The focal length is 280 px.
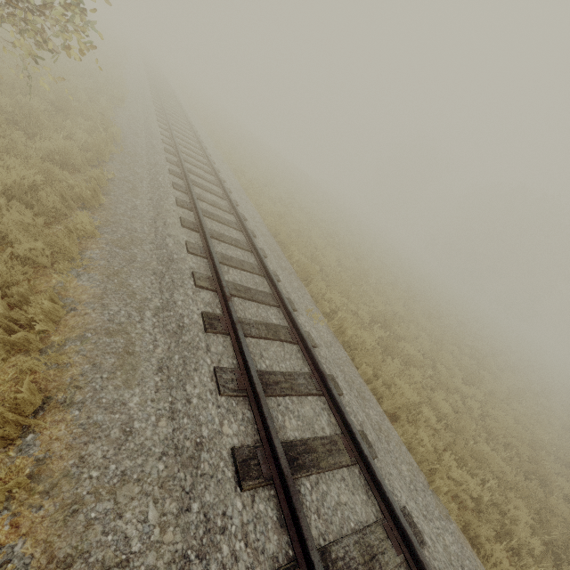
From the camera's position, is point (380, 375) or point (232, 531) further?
point (380, 375)

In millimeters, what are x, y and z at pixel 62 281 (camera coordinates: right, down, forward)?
(-3204, -45, 4109)

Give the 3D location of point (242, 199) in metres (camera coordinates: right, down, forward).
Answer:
(-1.79, -3.64, 12.06)

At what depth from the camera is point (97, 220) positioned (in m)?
5.41

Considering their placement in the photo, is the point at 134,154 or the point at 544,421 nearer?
the point at 134,154

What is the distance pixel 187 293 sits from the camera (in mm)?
4859

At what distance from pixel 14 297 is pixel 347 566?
4907mm

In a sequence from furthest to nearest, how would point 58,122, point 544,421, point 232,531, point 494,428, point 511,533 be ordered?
point 544,421
point 494,428
point 58,122
point 511,533
point 232,531

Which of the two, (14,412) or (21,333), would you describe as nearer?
(14,412)

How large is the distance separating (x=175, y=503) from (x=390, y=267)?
71.8 feet

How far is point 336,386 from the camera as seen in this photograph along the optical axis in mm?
5180

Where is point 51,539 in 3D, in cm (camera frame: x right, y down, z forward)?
(-174, 189, 212)

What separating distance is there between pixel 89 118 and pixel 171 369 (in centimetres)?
1005

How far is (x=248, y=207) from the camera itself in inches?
456

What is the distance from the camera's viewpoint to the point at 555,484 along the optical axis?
8.09 metres

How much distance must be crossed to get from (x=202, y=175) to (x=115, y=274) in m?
7.15

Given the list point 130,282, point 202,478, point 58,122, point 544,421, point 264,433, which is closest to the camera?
point 202,478

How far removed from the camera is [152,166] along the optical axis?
872cm

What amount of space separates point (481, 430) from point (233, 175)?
1447 centimetres

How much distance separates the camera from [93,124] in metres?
9.05
